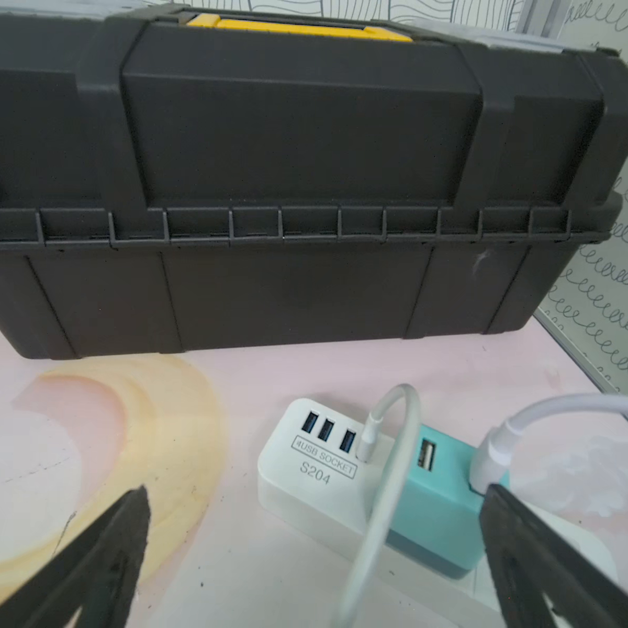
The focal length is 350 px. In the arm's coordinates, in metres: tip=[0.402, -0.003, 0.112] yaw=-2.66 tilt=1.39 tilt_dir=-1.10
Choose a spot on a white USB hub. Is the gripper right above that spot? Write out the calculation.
White USB hub: at (312, 468)
Going straight down, the gripper lands at: (299, 621)
Gap right in the image ≈ 0.005 m
Gap up in the image ≈ 0.048 m
Image right, in the arm's axes = (cos(yaw), sin(yaw)) = (cos(-2.66), sin(-2.66)) = (-0.886, -0.463)
Image up, in the arm's axes = (-sin(yaw), cos(yaw)) = (0.463, -0.886)
Move = gap right × image right + gap up × image up = 0.005 × (-0.886, -0.463) + 0.048 × (0.463, -0.886) = (0.018, -0.045) m
Target = tip + move = (0.402, -0.003) + (0.018, -0.045) = (0.420, -0.048) m
Distance to move = √(0.018² + (-0.045)²) = 0.048 m
Lined up (within 0.02 m)? 0.048 ≥ 0.02, so no
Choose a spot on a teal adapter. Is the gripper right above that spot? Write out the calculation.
Teal adapter: at (439, 505)
Going straight down, the gripper lands at: (299, 621)
Gap right in the image ≈ 0.047 m
Gap up in the image ≈ 0.014 m
Image right, in the arm's axes = (cos(yaw), sin(yaw)) = (cos(-2.66), sin(-2.66)) = (-0.886, -0.463)
Image up, in the arm's axes = (-sin(yaw), cos(yaw)) = (0.463, -0.886)
Move = gap right × image right + gap up × image up = 0.047 × (-0.886, -0.463) + 0.014 × (0.463, -0.886) = (-0.035, -0.034) m
Target = tip + move = (0.402, -0.003) + (-0.035, -0.034) = (0.367, -0.037) m
Distance to move = √((-0.035)² + (-0.034)²) = 0.049 m
Lined up (within 0.02 m)? 0.049 ≥ 0.02, so no
